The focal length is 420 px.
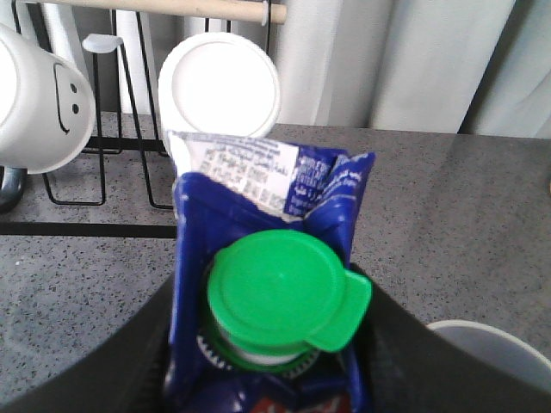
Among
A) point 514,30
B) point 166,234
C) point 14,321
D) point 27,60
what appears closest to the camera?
point 27,60

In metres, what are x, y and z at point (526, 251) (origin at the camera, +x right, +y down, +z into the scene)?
(0.223, 0.057, 0.379)

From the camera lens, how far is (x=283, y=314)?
81 millimetres

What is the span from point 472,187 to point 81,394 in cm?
45.6

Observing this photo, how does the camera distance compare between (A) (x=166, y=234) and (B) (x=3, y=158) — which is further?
(A) (x=166, y=234)

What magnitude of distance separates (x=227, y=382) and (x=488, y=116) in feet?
1.75

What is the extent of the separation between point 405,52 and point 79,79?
0.35 metres

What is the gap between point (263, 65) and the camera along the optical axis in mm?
259

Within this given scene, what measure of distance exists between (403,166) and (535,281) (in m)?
0.17

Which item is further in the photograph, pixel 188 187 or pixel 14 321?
pixel 14 321

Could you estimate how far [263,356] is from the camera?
0.274ft

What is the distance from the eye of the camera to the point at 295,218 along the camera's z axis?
0.10m

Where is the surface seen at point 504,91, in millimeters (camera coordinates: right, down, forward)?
(272, -115, 509)

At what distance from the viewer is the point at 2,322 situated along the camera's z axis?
0.28m

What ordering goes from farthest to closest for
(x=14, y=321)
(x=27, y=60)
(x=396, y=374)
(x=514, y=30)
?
(x=514, y=30) → (x=14, y=321) → (x=27, y=60) → (x=396, y=374)

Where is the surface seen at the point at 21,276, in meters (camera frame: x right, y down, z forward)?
(-0.188, 0.066, 0.313)

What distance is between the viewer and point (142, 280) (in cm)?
31.9

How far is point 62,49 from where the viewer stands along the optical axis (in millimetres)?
424

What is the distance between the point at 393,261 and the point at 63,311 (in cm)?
25.7

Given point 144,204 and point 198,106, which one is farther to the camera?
point 144,204

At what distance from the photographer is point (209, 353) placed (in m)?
0.09

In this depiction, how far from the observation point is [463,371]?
2.69 inches

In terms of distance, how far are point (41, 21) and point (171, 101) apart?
0.26 metres
